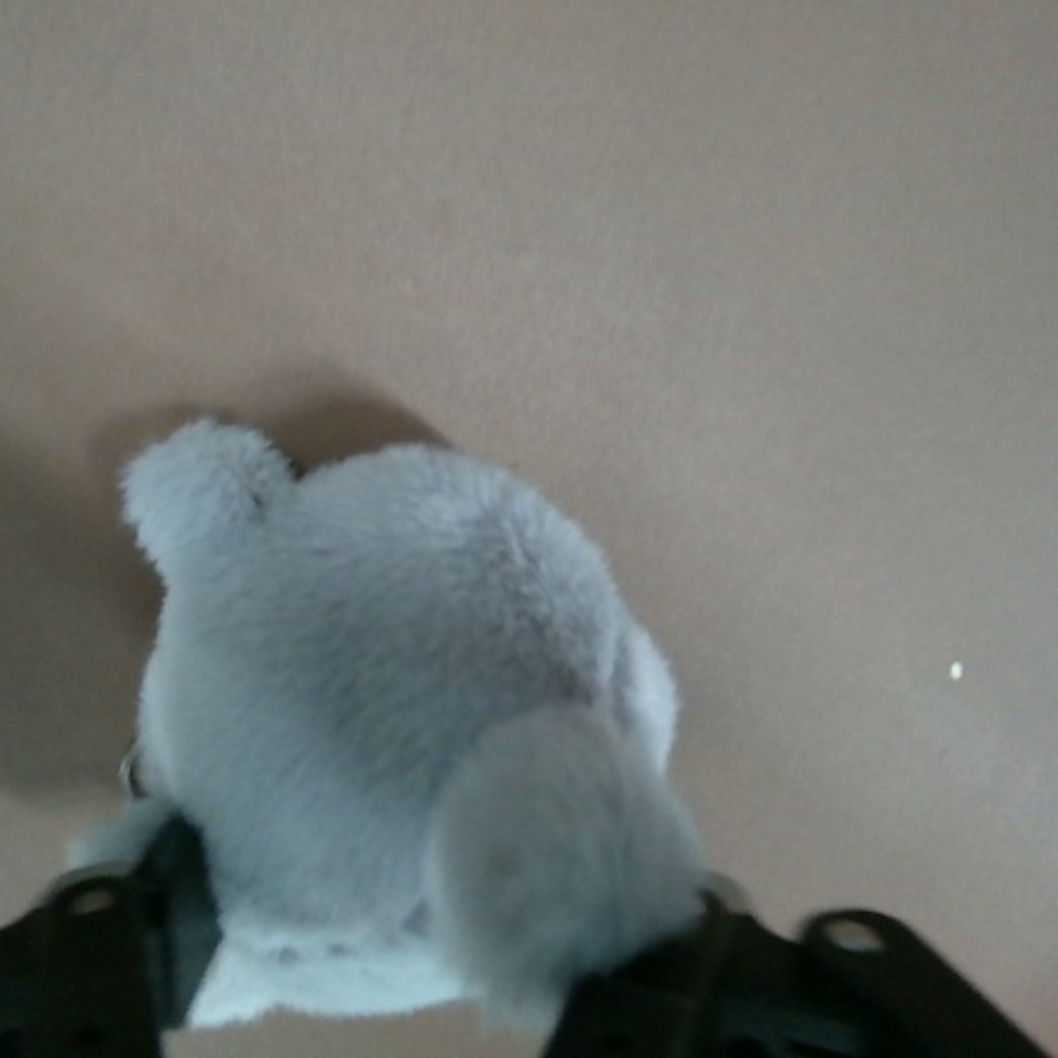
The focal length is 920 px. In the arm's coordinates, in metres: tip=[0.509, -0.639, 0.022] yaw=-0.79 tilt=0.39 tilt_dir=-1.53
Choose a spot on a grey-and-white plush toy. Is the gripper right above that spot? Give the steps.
Grey-and-white plush toy: at (409, 697)
Going straight down, the gripper lands at: (410, 847)
Error right in the image ≈ -0.004 m
Error up in the image ≈ 0.047 m
Image right, in the arm's axes = (cos(yaw), sin(yaw)) = (cos(-0.79), sin(-0.79)) = (0.704, -0.710)
Image up, in the arm's axes = (-sin(yaw), cos(yaw)) = (0.710, 0.704)
Move = error right × image right + error up × image up = -0.004 × (0.704, -0.710) + 0.047 × (0.710, 0.704) = (0.031, 0.036) m
New position = tip + move = (0.509, -0.639) + (0.031, 0.036) = (0.540, -0.603) m
Distance to move = √(0.031² + 0.036²) = 0.048 m
Lined up (within 0.02 m)? 0.048 ≥ 0.02, so no
